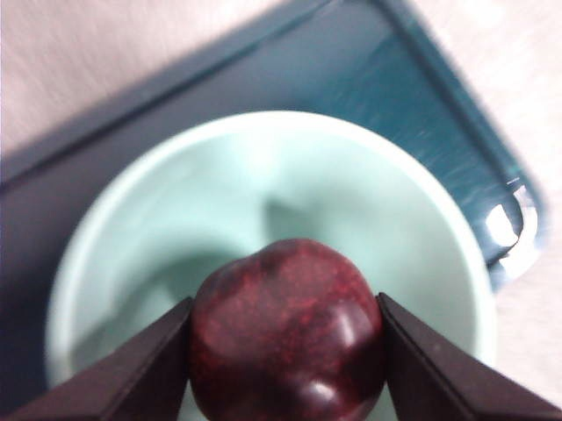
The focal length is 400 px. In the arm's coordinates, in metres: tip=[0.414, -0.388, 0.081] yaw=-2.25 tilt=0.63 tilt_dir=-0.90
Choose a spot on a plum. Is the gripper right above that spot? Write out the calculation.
Plum: pixel (288, 331)
Going straight down, the gripper lands at: (290, 306)
Gap right in the picture ≈ -0.006 m
Gap up in the picture ≈ -0.006 m
Picture right, in the arm's axes = (cos(yaw), sin(yaw)) = (cos(-2.25), sin(-2.25)) = (-0.628, -0.778)
Picture up, in the arm's axes = (-sin(yaw), cos(yaw)) = (0.778, -0.628)
Move = gap right × picture right + gap up × picture up = -0.006 × (-0.628, -0.778) + (-0.006) × (0.778, -0.628) = (-0.001, 0.008) m
Target = tip + move = (0.414, -0.388) + (-0.001, 0.008) = (0.413, -0.380) m
Distance to move = √((-0.001)² + 0.008²) = 0.008 m
Lined up (within 0.02 m)? 0.008 < 0.02, so yes
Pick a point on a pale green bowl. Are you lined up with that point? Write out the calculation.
Pale green bowl: pixel (158, 228)
Going straight down, the gripper lands at: (290, 306)
Gap right in the picture ≈ -0.044 m
Gap up in the picture ≈ 0.027 m
Picture right, in the arm's axes = (cos(yaw), sin(yaw)) = (cos(-2.25), sin(-2.25)) = (-0.628, -0.778)
Picture up, in the arm's axes = (-sin(yaw), cos(yaw)) = (0.778, -0.628)
Move = gap right × picture right + gap up × picture up = -0.044 × (-0.628, -0.778) + 0.027 × (0.778, -0.628) = (0.049, 0.017) m
Target = tip + move = (0.414, -0.388) + (0.049, 0.017) = (0.463, -0.371) m
Distance to move = √(0.049² + 0.017²) = 0.052 m
Lined up (within 0.02 m)? 0.052 ≥ 0.02, so no
